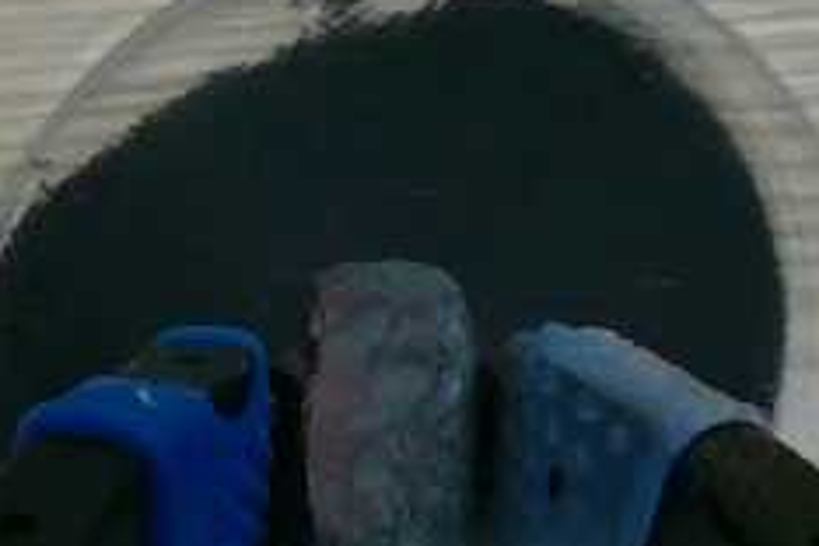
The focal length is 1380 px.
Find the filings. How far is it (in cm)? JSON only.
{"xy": [495, 176], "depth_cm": 14.5}
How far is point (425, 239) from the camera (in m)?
0.146
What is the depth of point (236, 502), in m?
0.129
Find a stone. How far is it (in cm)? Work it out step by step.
Position in the image: (386, 425)
Edges: (302, 430), (477, 430)
Size in pixels = 477 − 302 = 175 px
Actual size ≈ 1.7 cm
Distance = focal length × actual size ÷ size in pixels = 1380 × 1.7 ÷ 175 = 13.4 cm
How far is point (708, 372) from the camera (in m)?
0.151
